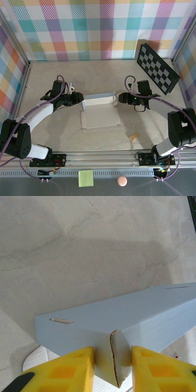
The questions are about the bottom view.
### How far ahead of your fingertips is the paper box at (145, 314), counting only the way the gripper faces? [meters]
0.030

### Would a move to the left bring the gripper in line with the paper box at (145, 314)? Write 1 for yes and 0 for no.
0

